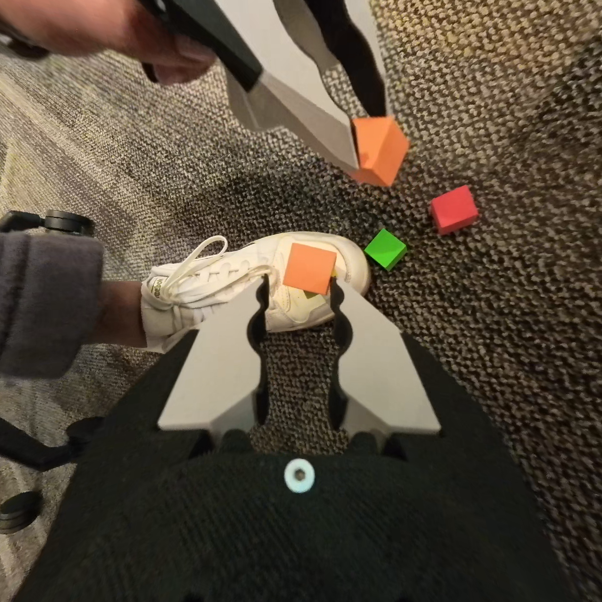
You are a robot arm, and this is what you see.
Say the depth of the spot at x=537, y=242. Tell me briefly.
Roughly 19.3 centimetres from the viewpoint.

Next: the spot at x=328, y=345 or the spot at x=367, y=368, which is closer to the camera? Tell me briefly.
the spot at x=367, y=368

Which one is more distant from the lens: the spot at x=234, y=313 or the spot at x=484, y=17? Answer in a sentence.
The spot at x=484, y=17 sits farther back.

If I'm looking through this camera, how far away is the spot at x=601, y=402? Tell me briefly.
17.7 centimetres, roughly.

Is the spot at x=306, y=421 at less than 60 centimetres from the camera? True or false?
True

